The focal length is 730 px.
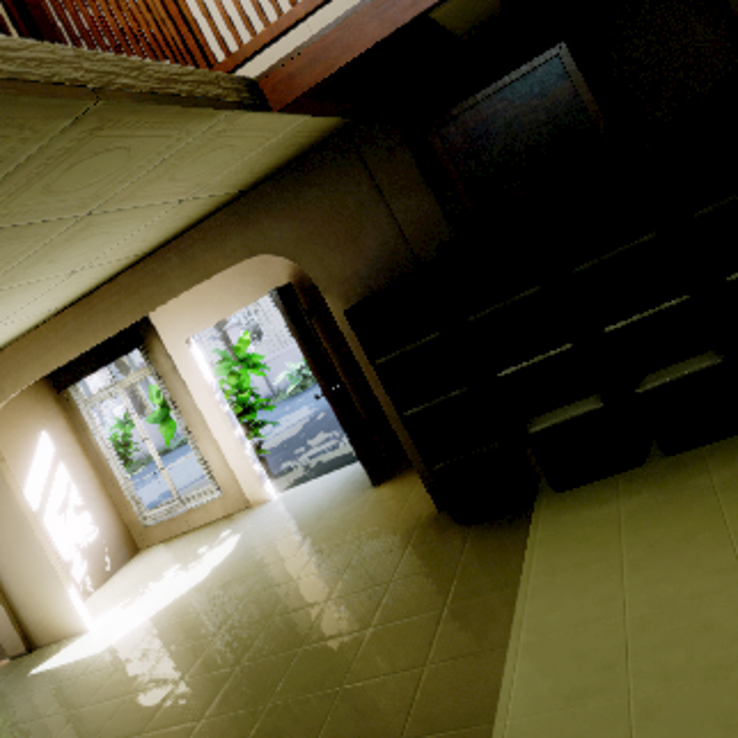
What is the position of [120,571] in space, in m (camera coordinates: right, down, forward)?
(-3.08, 2.45, 8.87)

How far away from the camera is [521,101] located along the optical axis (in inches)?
182

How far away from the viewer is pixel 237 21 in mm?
5014

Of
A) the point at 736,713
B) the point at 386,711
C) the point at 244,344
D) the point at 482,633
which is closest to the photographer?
the point at 736,713

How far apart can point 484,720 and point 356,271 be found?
3.05 m

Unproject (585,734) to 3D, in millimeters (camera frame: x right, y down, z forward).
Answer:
(768, 1326, 2911)

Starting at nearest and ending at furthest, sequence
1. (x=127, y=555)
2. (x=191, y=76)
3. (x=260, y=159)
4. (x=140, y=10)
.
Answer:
(x=191, y=76) < (x=140, y=10) < (x=260, y=159) < (x=127, y=555)

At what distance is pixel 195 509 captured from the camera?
899 centimetres

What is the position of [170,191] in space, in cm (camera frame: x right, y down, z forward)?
(-116, -104, 407)

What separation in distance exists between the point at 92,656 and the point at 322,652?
299 centimetres

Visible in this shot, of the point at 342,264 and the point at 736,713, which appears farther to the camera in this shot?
the point at 342,264

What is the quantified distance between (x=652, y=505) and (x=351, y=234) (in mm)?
2568

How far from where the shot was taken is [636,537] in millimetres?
4040

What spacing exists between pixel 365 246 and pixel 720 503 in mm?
2682

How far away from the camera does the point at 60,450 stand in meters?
8.87

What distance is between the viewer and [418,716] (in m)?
3.47

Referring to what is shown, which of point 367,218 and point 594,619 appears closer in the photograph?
point 594,619

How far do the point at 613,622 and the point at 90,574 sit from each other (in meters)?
6.88

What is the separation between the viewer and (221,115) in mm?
3188

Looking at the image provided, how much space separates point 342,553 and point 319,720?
6.76 ft

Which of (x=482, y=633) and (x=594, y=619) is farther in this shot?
(x=482, y=633)

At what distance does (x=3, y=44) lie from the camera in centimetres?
197

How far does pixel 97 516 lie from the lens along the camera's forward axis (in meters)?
9.00
